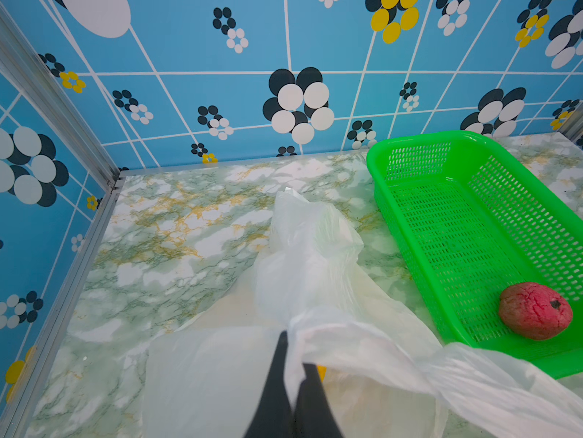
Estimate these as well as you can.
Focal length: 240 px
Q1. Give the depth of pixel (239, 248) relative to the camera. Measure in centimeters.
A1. About 45.5 centimeters

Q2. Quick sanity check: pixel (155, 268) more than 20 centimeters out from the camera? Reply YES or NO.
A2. YES

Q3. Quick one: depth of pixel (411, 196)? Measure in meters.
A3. About 0.514 meters

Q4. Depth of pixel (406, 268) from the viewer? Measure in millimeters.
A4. About 431 millimeters

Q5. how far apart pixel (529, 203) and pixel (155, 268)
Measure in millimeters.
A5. About 646 millimeters

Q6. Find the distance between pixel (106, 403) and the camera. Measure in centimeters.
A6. About 33.2 centimeters

